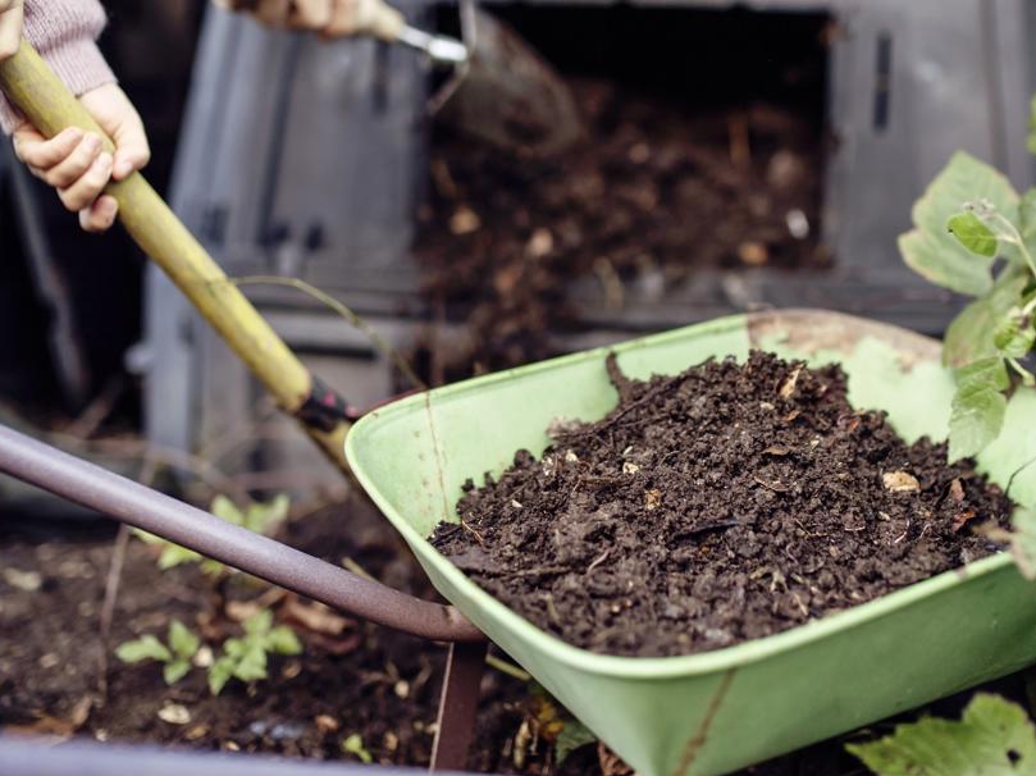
**Question:** Now find how far the pile of compost near (717, 510) is from the wooden shovel handle near (185, 260).
(A) 252mm
(B) 429mm
**Answer:** B

**Question:** Set the gripper width for the wooden shovel handle: how wide is it?
(A) 30mm
(B) 19mm
(C) 12mm
(D) 7mm
**Answer:** A

**Question:** How far from the camera would you say the wooden shovel handle is?
(A) 4953mm
(B) 1133mm
(C) 2368mm
(D) 542mm
**Answer:** B

**Question:** depth of the pile of compost near (717, 510)
(A) 988mm
(B) 1432mm
**Answer:** A

**Question:** Give an estimate of the overall length of the pile of compost near (717, 510).
(A) 353mm
(B) 171mm
**Answer:** A

